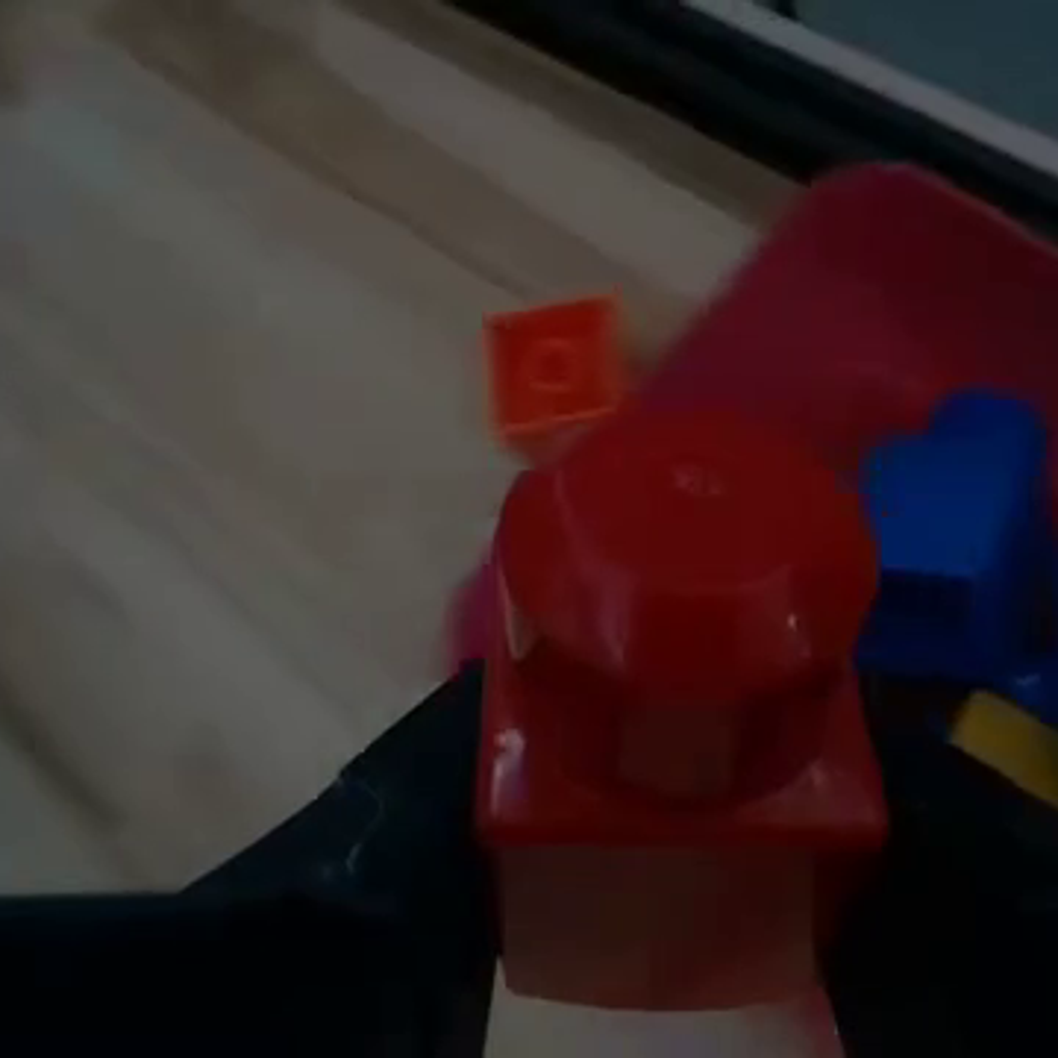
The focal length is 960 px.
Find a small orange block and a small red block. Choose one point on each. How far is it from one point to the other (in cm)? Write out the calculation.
Small orange block: pixel (553, 365), depth ≈ 23.2 cm
Small red block: pixel (686, 662), depth ≈ 6.2 cm
Gap in the image plane ≈ 5.0 cm
Depth gap = 23.2 − 6.2 = 17.0 cm
Distance = √(gap in the image plane² + depth gap²) = √(5.0² + 17.0²) = 17.7 cm
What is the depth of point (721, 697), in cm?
6.2
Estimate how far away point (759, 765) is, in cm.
6.8
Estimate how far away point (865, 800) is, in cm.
7.4
